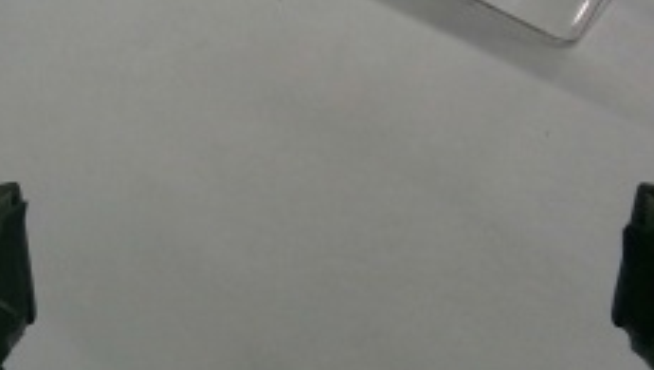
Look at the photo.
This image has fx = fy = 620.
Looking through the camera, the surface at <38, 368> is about 0.16 meters away.
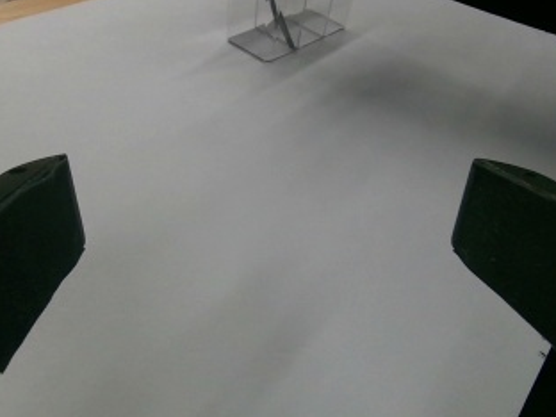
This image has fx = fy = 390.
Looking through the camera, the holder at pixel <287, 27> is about 0.38 meters away.
